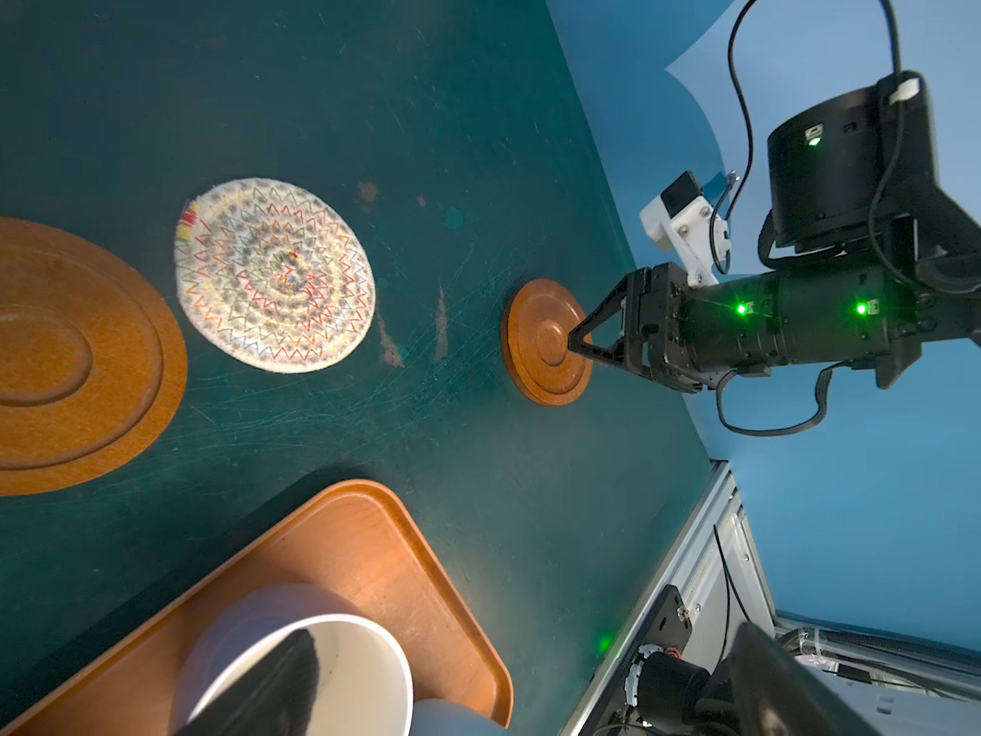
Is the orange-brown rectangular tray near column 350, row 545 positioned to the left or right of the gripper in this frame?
left
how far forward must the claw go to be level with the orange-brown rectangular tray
~13.1 cm
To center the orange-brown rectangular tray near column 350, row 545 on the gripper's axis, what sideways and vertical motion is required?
left: 10.5 cm, down: 9.9 cm
